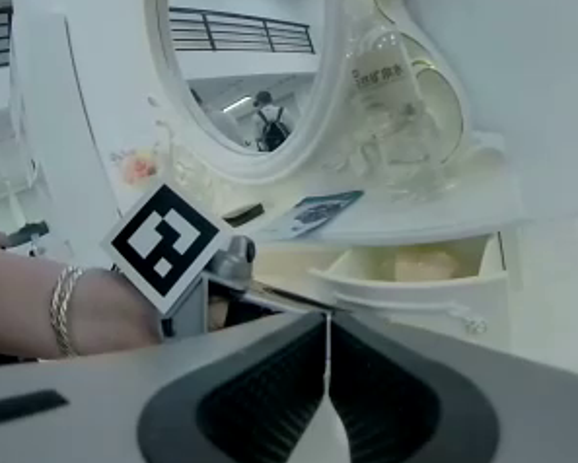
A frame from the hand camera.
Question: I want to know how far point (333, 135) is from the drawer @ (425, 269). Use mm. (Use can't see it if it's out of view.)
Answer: 227 millimetres.

